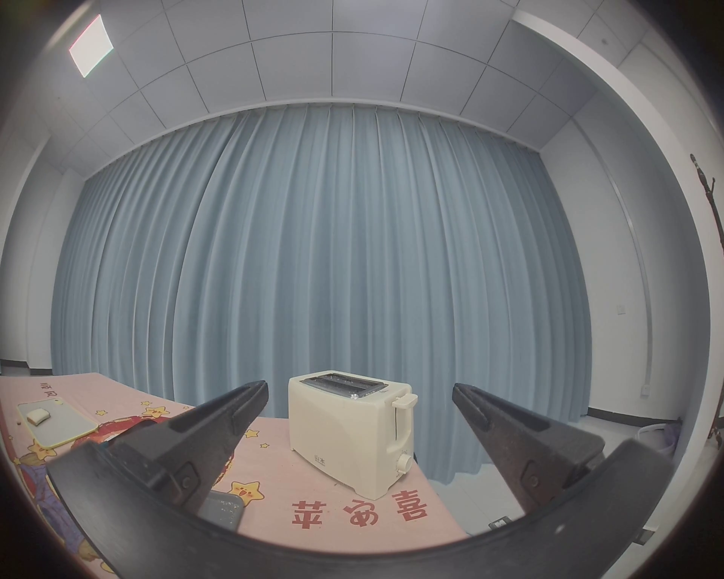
[request] distance from camera to the spot at (x=248, y=372)?
[reply] 895 mm
[request] The spot at (x=515, y=251) nearer to the lens than the spot at (x=301, y=337)? Yes or no?
[reply] No
[request] How far does the spot at (x=307, y=158) lie from the point of view of this shot?
[reply] 1205 mm
[request] Where along the depth axis is the spot at (x=502, y=301), counting from the camera?
[reply] 1092 mm
[request] Give the depth of the spot at (x=384, y=277) relative to the camera.
[reply] 1062 mm
[request] Estimate the distance from the camera to the spot at (x=307, y=209).
[reply] 1110 mm
